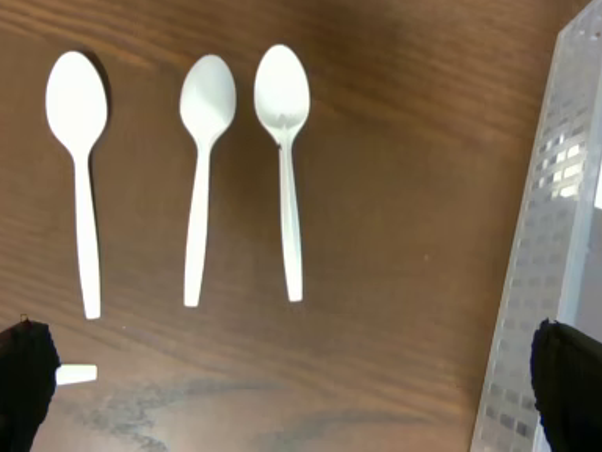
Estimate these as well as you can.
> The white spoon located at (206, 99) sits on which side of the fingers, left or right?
Pretty sure it's left.
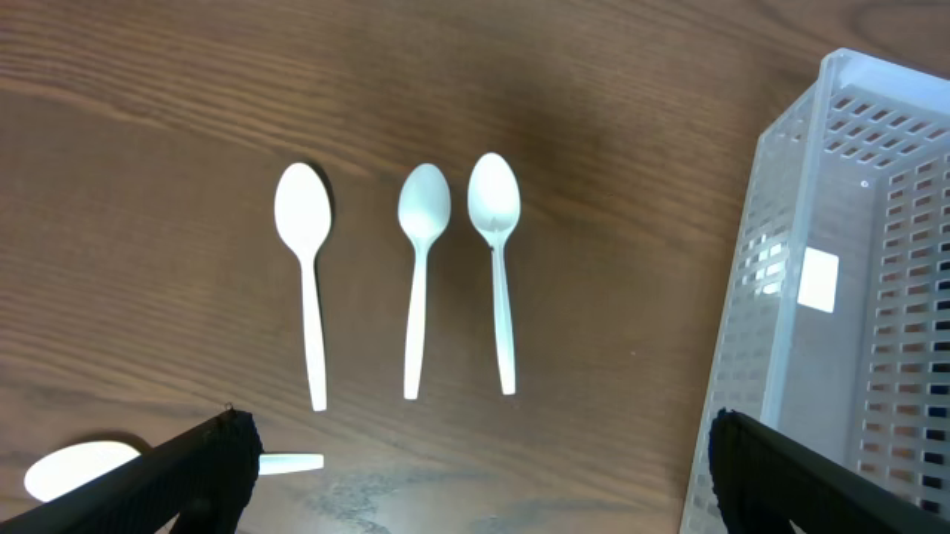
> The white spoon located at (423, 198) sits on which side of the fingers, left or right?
Pretty sure it's left.
